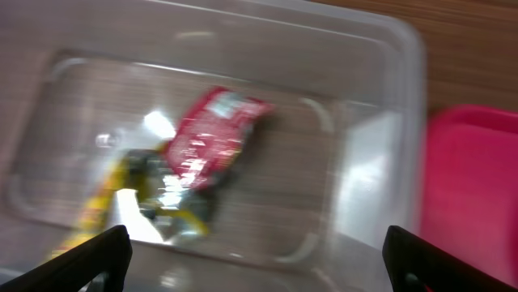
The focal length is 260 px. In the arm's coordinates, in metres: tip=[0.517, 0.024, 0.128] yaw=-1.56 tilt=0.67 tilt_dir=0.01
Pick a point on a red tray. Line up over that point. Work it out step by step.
Red tray: at (470, 198)
Spot straight below the gripper: (258, 219)
Offset right in the image ≈ 0.186 m
Offset up in the image ≈ 0.019 m
Image right, in the arm's axes = (cos(yaw), sin(yaw)) = (cos(-1.56), sin(-1.56)) = (0.011, -1.000)
Image up, in the arm's axes = (-sin(yaw), cos(yaw)) = (1.000, 0.011)
Move = offset right * image right + offset up * image up = 0.186 * (0.011, -1.000) + 0.019 * (1.000, 0.011) = (0.021, -0.186) m
New position = tip + move = (0.517, 0.024) + (0.021, -0.186) = (0.538, -0.162) m
Length of the move = sqrt(0.021^2 + (-0.186)^2) = 0.187 m
Lined up already (within 0.02 m)? 0.187 >= 0.02, so no
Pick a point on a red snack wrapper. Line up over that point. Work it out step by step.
Red snack wrapper: at (204, 148)
Spot straight below the gripper: (258, 219)
Offset right in the image ≈ -0.042 m
Offset up in the image ≈ 0.055 m
Image right, in the arm's axes = (cos(yaw), sin(yaw)) = (cos(-1.56), sin(-1.56)) = (0.011, -1.000)
Image up, in the arm's axes = (-sin(yaw), cos(yaw)) = (1.000, 0.011)
Move = offset right * image right + offset up * image up = -0.042 * (0.011, -1.000) + 0.055 * (1.000, 0.011) = (0.055, 0.043) m
New position = tip + move = (0.517, 0.024) + (0.055, 0.043) = (0.572, 0.067) m
Length of the move = sqrt(0.055^2 + 0.043^2) = 0.070 m
Lined up already (within 0.02 m)? 0.070 >= 0.02, so no
